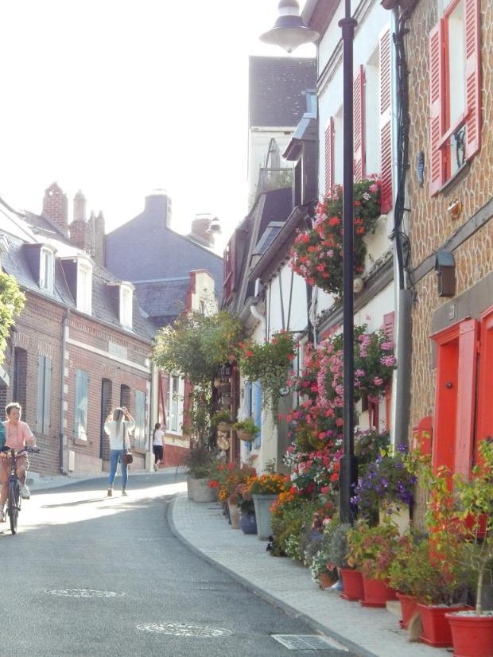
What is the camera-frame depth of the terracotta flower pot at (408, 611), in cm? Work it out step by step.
Edge pixels: (403, 593), (406, 628)
Real size across the view ≈ 23.9 cm
Size in pixels = sqrt((406 - 403)^2 + (628 - 593)^2) = 35 px
Focal length ≈ 1390 px
Distance from the camera = focal length * real size / size in pixels = 1390 * 23.9 / 35 = 949.2 cm
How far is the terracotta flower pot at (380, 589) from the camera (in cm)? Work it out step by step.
Edge pixels: (378, 579), (378, 608)
Real size across the view ≈ 22.2 cm
Size in pixels = 608 - 579 = 29 px
Distance from the camera = focal length * real size / size in pixels = 1390 * 22.2 / 29 = 1064.1 cm
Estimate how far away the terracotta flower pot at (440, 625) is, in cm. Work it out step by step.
Edge pixels: (417, 608), (463, 608)
Real size across the view ≈ 29.4 cm
Size in pixels = 463 - 417 = 46 px
Distance from the camera = focal length * real size / size in pixels = 1390 * 29.4 / 46 = 888.4 cm
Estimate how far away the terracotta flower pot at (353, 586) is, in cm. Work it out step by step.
Edge pixels: (350, 568), (354, 601)
Real size across the view ≈ 26.5 cm
Size in pixels = sqrt((354 - 350)^2 + (601 - 568)^2) = 33 px
Distance from the camera = focal length * real size / size in pixels = 1390 * 26.5 / 33 = 1116.2 cm
